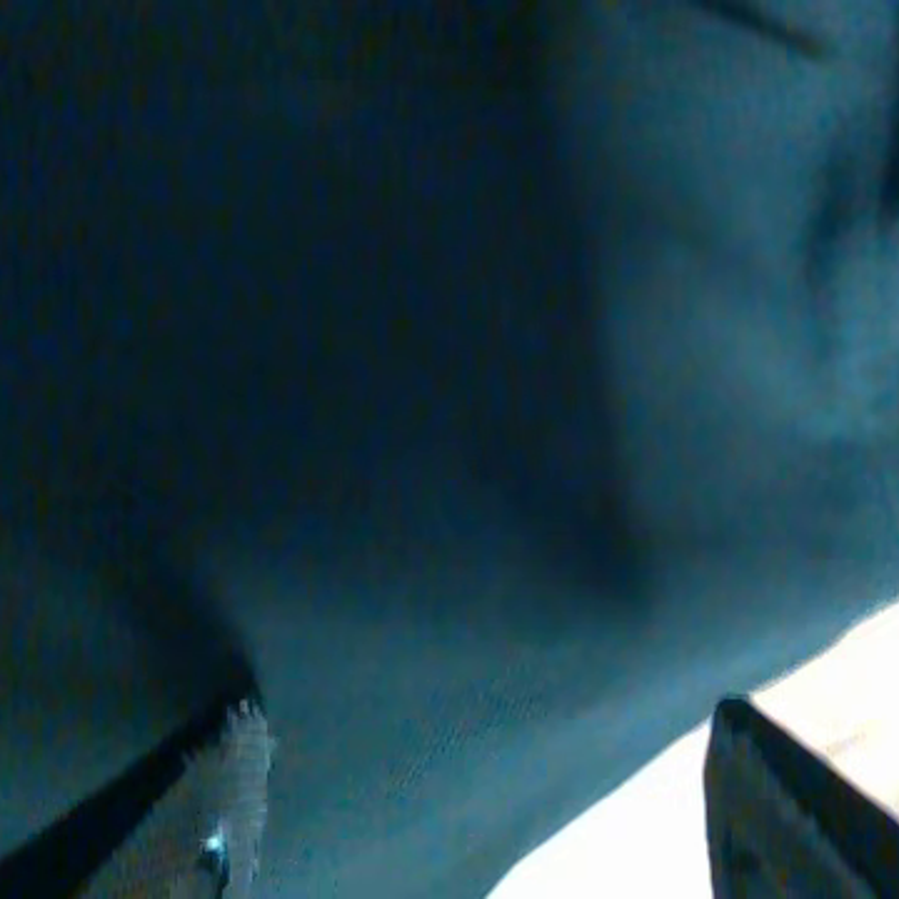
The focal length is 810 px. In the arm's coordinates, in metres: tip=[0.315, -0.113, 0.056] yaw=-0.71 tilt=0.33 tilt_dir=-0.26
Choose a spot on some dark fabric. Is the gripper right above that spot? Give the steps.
Dark fabric: pixel (530, 333)
Spot straight below the gripper: (373, 531)
Error right in the image ~ 0.030 m
Error up in the image ~ 0.036 m
Image right, in the arm's axes = (cos(yaw), sin(yaw)) = (cos(-0.71), sin(-0.71)) = (0.758, -0.652)
Image up, in the arm's axes = (-sin(yaw), cos(yaw)) = (0.652, 0.758)
Move = error right * image right + error up * image up = 0.030 * (0.758, -0.652) + 0.036 * (0.652, 0.758) = (0.046, 0.008) m
Goal = tip + move = (0.315, -0.113) + (0.046, 0.008) = (0.361, -0.105) m
Distance to move = sqrt(0.046**2 + 0.008**2) = 0.047 m
Lined up (within 0.02 m)? 0.047 >= 0.02, so no
